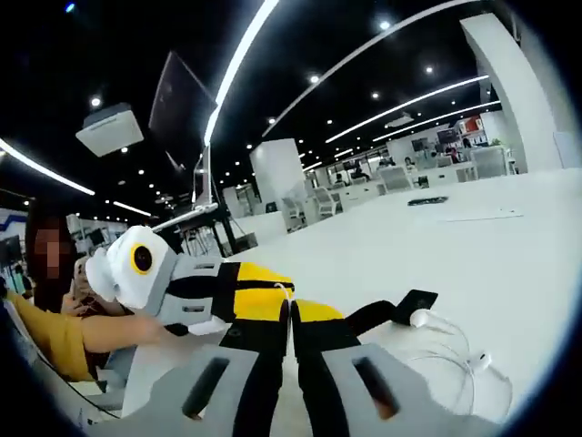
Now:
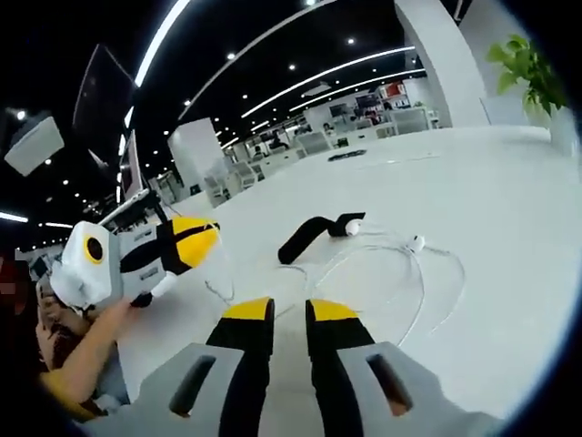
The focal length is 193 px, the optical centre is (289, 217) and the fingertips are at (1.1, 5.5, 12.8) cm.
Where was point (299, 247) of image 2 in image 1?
[359, 328]
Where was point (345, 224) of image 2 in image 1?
[410, 313]
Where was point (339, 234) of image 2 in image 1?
[402, 322]
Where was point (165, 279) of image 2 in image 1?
[209, 322]
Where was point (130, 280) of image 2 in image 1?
[171, 305]
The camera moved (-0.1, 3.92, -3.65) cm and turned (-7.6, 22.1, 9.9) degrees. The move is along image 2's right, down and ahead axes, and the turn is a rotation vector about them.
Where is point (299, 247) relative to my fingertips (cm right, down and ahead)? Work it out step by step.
Match in image 1: (359, 328)
Lens distortion: too large to triangulate
Depth by eye ~ 19.0 cm
Right of the camera = (x - centre x) * depth / focal length = (299 - 289) * 19.0 / 193 = 1.0 cm
Down from the camera = (y - centre y) * depth / focal length = (247 - 217) * 19.0 / 193 = 3.0 cm
Offset = (right, down, depth) - fingertips = (1.0, 3.0, 19.0) - (1.1, 5.5, 12.8) = (-0.1, -2.5, 6.2) cm
Between the fingers? no
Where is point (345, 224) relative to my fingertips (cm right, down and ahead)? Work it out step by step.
Match in image 1: (410, 313)
Lens distortion: too large to triangulate
Depth by eye ~ 20.7 cm
Right of the camera = (x - centre x) * depth / focal length = (345 - 289) * 20.7 / 193 = 6.0 cm
Down from the camera = (y - centre y) * depth / focal length = (224 - 217) * 20.7 / 193 = 0.8 cm
Offset = (right, down, depth) - fingertips = (6.0, 0.8, 20.7) - (1.1, 5.5, 12.8) = (4.9, -4.7, 7.9) cm
Between the fingers? no
